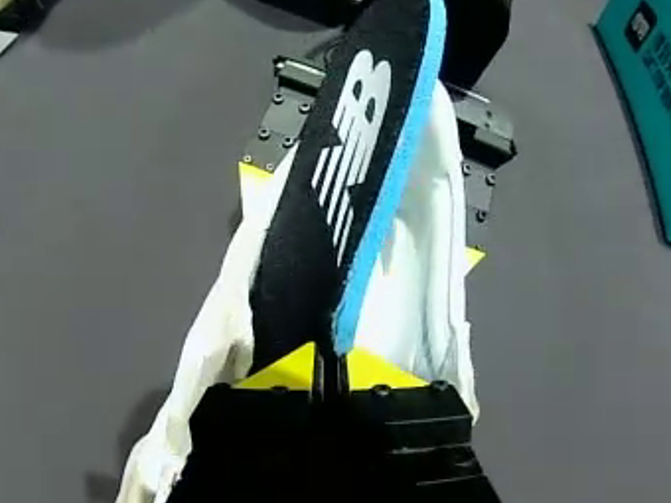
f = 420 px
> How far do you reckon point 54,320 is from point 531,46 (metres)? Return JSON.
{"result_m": 0.488}
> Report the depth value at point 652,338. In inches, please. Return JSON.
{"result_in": 9.5}
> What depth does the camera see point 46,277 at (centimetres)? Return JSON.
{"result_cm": 19.4}
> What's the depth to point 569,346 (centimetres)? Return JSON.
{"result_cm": 23.0}
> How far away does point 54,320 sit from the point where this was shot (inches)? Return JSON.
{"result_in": 7.3}
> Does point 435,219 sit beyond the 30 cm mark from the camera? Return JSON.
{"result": false}
